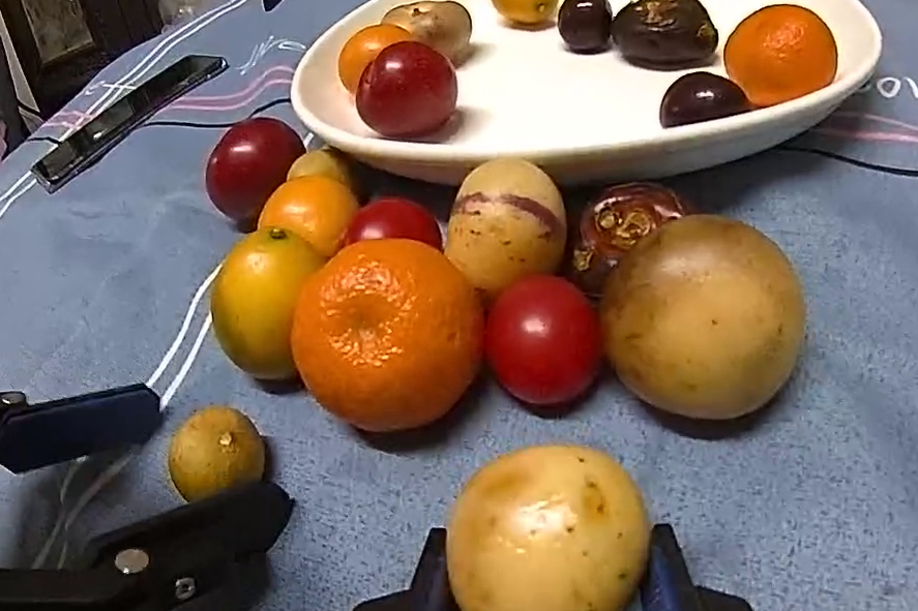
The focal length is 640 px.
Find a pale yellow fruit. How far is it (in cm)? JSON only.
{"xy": [549, 529], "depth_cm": 9.7}
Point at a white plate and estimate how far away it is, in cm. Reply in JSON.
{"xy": [583, 118], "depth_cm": 22.9}
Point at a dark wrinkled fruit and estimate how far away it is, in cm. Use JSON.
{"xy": [663, 30], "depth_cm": 23.2}
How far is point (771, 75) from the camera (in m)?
0.197
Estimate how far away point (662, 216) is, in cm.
16.2
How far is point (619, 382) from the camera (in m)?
0.154
